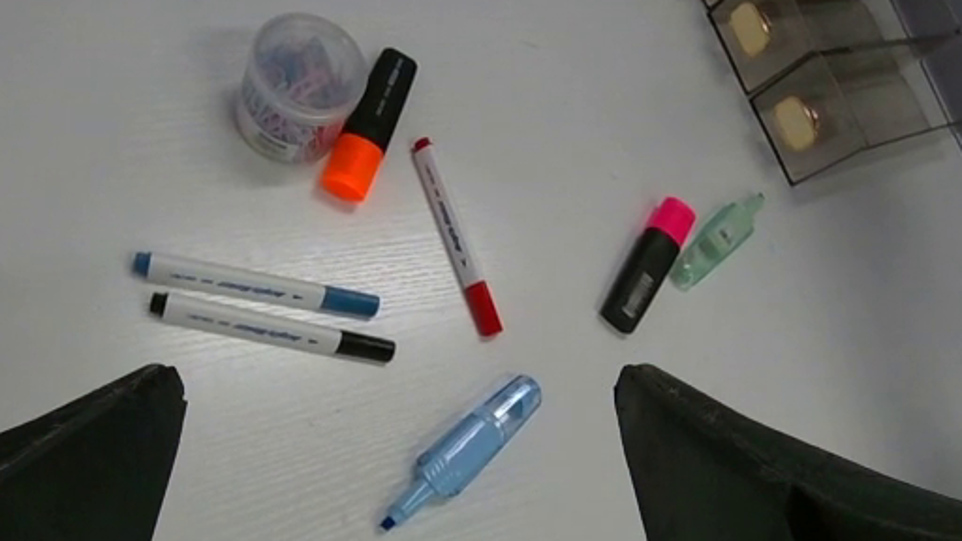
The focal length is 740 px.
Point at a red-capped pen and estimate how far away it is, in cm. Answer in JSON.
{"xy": [472, 282], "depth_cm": 41.4}
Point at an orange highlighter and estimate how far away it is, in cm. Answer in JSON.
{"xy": [359, 147], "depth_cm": 40.1}
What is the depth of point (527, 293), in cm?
43.5
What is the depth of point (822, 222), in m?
0.567
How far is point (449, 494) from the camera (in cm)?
36.9
